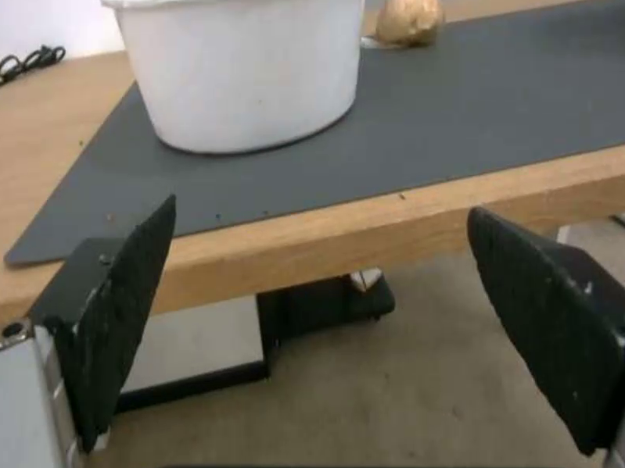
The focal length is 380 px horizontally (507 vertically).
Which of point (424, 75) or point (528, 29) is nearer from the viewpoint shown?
point (424, 75)

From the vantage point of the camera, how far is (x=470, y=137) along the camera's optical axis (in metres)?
0.279

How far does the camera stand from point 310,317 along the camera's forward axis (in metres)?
1.236

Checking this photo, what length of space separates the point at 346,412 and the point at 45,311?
104.2cm

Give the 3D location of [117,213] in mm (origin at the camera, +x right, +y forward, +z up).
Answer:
(-128, 240, 10)

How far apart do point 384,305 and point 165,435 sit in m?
0.725

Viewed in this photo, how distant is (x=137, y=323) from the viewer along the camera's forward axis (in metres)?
0.100

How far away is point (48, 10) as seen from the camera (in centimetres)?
69.8

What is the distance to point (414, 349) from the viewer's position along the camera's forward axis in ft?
3.888

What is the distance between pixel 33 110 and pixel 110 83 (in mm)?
106

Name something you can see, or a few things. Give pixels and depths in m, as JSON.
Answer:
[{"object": "white round bowl", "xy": [244, 55], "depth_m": 0.248}, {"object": "small tan knotted bag", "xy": [408, 10], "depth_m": 0.468}]

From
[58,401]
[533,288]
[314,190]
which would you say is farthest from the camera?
[314,190]

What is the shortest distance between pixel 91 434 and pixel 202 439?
3.438ft

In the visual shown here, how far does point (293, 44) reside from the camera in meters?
0.256

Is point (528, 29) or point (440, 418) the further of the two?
point (440, 418)

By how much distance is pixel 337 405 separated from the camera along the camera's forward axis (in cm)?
106.3

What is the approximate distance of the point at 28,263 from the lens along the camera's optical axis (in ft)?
0.684

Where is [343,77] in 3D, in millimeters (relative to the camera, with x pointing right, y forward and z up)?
(24, 305, 95)
